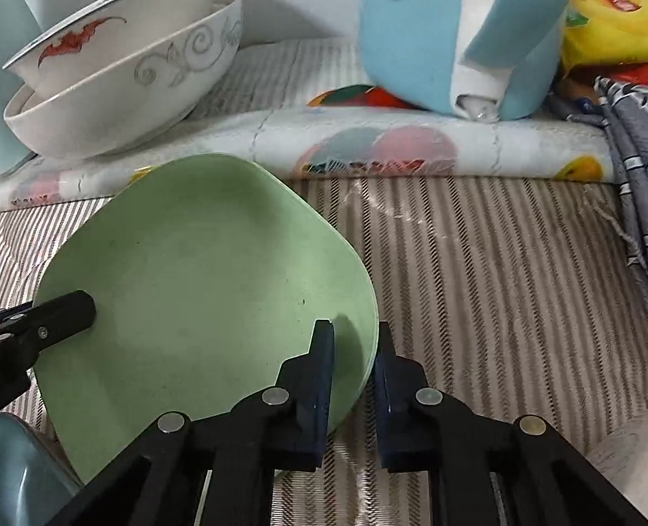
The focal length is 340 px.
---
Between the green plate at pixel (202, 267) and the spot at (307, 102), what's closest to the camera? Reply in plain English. I'd say the green plate at pixel (202, 267).
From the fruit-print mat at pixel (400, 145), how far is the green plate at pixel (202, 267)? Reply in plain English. My estimate is 4.3 in.
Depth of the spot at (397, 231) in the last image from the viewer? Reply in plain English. 6.2 in or so.
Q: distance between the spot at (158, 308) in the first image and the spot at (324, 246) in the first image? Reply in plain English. Around 3.4 in.
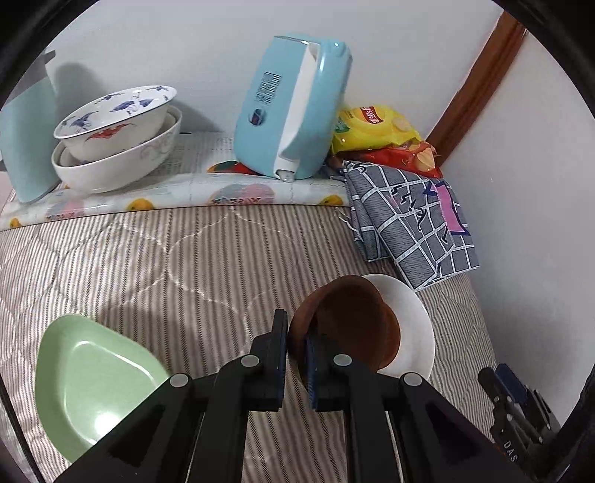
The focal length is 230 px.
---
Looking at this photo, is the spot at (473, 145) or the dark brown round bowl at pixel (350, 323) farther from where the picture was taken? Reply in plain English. I'd go with the spot at (473, 145).
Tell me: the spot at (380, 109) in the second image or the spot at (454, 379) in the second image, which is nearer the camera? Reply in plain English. The spot at (454, 379) in the second image is nearer the lens.
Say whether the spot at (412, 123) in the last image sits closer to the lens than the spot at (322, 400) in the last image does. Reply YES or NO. NO
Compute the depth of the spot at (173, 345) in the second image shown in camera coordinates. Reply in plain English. Depth: 6.8 in.
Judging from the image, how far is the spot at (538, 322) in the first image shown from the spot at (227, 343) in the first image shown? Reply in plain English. Just about 5.5 in.
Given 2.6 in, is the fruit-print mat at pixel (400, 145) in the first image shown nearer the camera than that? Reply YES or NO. NO
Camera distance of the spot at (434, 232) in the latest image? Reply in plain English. Depth: 12.6 in.
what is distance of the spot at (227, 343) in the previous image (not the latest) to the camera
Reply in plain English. The camera is 5.4 in from the spot at (227, 343) in the previous image (not the latest).
